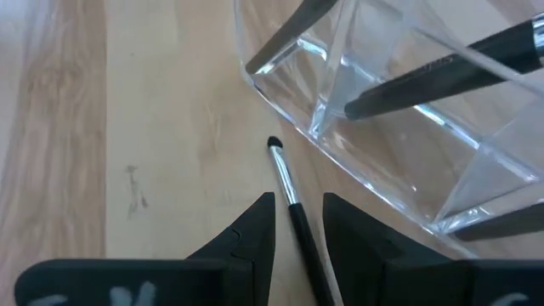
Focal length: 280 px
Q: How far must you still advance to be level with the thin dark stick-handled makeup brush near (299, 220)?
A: Roughly 0.006 meters
